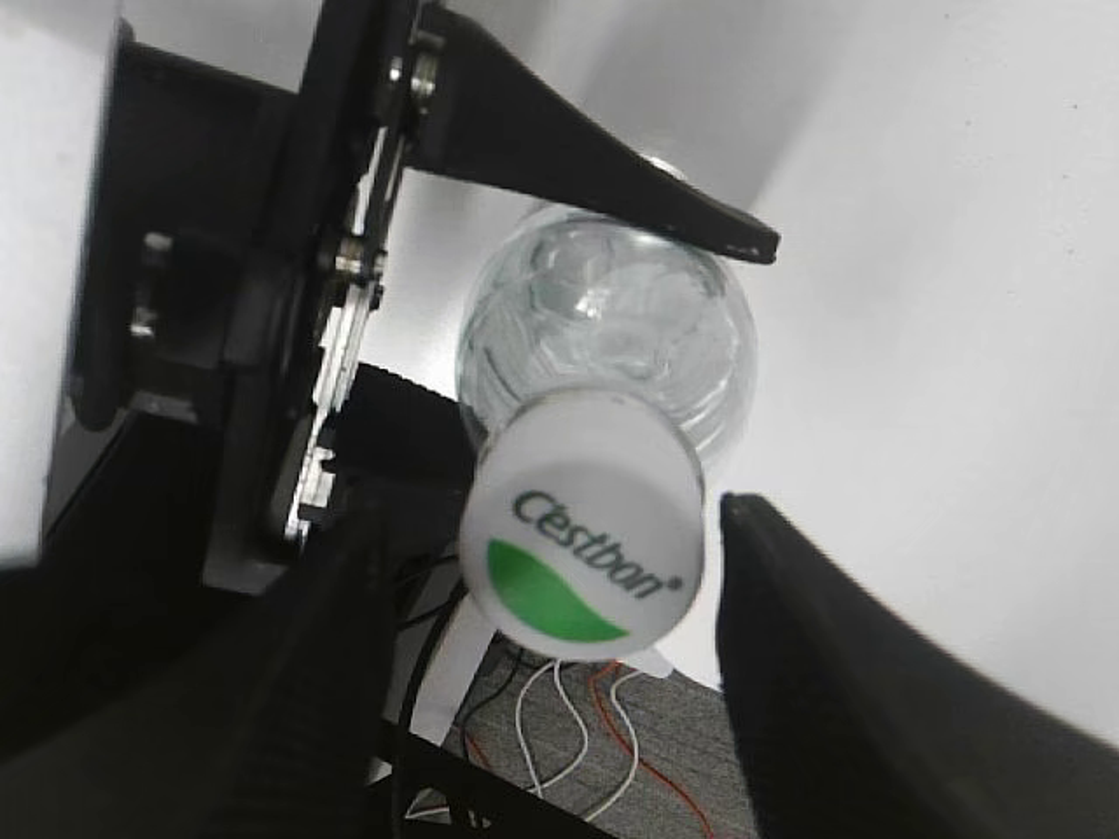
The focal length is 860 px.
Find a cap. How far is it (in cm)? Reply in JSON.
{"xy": [586, 547], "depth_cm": 10.1}
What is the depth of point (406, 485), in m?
0.162
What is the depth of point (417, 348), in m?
0.281
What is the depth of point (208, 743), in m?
0.068
